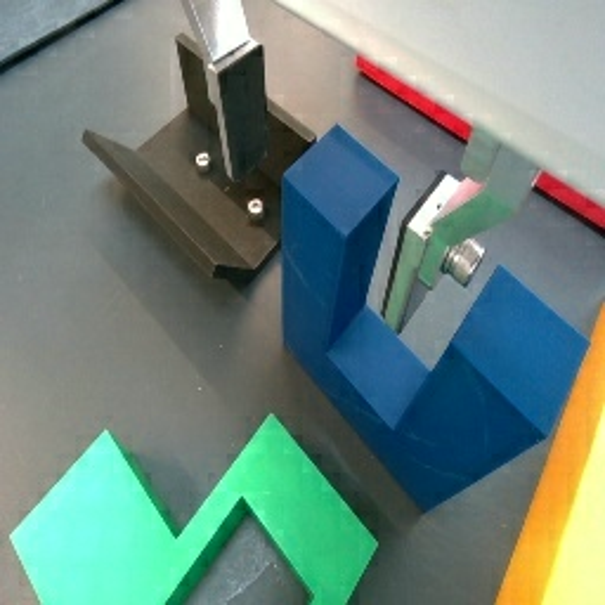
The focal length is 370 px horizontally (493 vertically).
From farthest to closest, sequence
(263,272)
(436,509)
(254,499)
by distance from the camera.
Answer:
(263,272)
(436,509)
(254,499)

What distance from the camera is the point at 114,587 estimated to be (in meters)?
0.140

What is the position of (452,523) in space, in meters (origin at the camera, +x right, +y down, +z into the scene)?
(0.077, 0.082, 0.180)

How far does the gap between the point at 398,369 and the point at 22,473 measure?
19.0cm

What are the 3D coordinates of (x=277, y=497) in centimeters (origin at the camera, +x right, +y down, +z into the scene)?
(-0.8, 6.2, 15.5)

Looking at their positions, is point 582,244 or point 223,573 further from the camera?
point 582,244

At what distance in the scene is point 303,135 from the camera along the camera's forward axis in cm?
21.5

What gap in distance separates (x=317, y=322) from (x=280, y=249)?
0.085 meters

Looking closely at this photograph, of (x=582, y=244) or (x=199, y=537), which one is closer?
(x=199, y=537)

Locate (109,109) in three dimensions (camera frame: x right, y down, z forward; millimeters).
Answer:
(-149, -116, 293)

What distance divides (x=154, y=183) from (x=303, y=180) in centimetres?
14.1

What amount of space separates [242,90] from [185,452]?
0.442 feet

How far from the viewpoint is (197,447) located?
0.627 feet

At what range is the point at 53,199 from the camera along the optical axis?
10.02 inches

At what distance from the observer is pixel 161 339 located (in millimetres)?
215

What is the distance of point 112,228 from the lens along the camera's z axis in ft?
0.808

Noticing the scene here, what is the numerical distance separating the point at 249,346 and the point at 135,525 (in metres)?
0.090

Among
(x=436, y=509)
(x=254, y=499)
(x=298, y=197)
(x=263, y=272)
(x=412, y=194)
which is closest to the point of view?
(x=298, y=197)

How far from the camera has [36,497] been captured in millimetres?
179

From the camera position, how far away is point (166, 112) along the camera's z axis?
29.4 centimetres

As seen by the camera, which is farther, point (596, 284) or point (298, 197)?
point (596, 284)

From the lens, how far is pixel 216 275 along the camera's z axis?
7.65 inches
